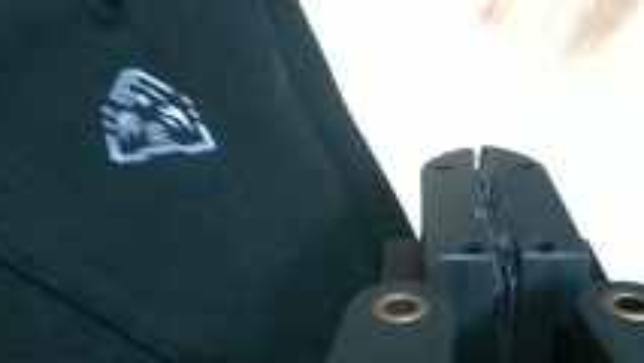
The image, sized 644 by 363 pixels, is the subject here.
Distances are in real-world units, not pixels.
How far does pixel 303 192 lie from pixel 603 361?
2.81 inches

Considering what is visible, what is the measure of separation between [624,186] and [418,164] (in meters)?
0.05

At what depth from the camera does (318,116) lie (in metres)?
0.13

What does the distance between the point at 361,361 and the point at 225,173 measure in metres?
0.06

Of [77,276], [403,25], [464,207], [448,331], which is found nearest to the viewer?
[448,331]

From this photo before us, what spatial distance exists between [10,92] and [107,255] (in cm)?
3.3

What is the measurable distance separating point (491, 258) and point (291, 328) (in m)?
0.04

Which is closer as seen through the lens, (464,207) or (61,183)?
(464,207)

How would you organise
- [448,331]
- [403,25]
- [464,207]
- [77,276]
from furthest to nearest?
1. [403,25]
2. [77,276]
3. [464,207]
4. [448,331]

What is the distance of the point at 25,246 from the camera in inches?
4.54

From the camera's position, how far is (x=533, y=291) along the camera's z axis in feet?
0.27

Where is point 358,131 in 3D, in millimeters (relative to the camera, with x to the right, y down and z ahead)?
(8, -10, 133)

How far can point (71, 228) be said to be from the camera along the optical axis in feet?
0.39

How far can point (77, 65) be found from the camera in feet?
0.42

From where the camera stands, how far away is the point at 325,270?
112 mm

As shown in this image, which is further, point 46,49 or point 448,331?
point 46,49

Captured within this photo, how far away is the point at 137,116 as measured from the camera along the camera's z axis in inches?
4.93

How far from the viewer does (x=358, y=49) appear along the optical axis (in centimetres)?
14.0

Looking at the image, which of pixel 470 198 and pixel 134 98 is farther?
pixel 134 98

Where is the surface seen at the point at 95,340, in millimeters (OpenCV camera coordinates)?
(-31, 23, 98)

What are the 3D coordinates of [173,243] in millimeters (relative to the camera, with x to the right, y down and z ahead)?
(-25, 11, 119)

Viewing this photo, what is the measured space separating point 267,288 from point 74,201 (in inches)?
1.48

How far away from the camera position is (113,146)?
4.85 inches
